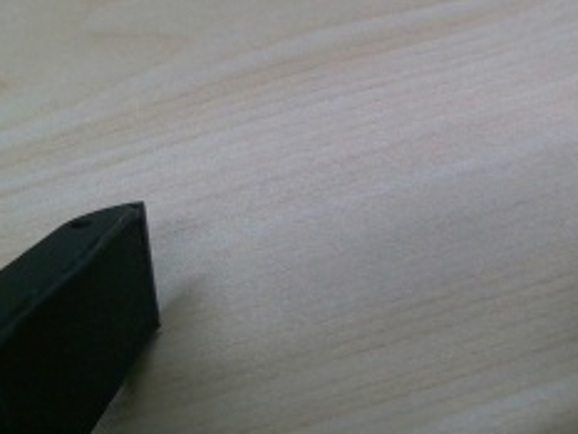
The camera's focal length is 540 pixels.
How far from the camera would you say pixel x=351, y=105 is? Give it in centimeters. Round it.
12

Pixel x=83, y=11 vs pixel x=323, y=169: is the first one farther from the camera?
yep

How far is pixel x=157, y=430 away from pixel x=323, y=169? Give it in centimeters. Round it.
6

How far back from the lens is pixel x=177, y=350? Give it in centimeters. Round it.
10

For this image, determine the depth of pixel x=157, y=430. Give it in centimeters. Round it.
10

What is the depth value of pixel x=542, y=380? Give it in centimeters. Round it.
9

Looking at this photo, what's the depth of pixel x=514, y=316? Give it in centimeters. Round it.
10

